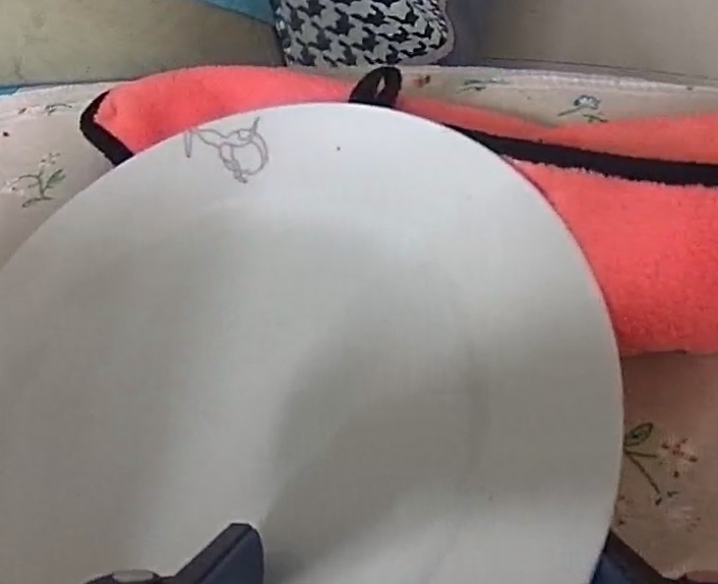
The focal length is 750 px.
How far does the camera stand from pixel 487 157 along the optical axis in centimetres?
19.4

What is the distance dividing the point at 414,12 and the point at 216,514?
372 mm

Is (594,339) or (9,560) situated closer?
(594,339)

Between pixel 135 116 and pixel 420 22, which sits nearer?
pixel 135 116

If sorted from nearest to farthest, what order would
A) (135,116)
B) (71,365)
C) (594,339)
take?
(594,339)
(71,365)
(135,116)

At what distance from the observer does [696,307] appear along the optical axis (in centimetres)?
16.0

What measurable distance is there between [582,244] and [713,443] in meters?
0.06

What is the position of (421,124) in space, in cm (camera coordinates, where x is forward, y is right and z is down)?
(21.0, 1.7, -4.7)

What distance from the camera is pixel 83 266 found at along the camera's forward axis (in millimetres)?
239

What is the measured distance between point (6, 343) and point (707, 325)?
0.21 metres

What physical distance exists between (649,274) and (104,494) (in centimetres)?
15.1

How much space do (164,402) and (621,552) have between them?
13.2cm

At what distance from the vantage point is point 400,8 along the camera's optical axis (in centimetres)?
44.8

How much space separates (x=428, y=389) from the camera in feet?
0.57

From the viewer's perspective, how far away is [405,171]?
205 millimetres

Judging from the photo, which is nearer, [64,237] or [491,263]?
[491,263]

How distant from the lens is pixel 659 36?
0.80 meters

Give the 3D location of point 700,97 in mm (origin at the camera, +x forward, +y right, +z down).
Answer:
(246, 120, -72)

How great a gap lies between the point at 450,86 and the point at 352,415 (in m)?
0.15

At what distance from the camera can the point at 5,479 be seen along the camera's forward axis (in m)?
0.20

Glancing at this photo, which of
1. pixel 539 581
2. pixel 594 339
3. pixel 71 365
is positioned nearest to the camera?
pixel 539 581

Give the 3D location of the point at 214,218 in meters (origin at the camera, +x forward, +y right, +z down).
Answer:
(0.234, -0.045, -0.023)

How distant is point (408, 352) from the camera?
182mm
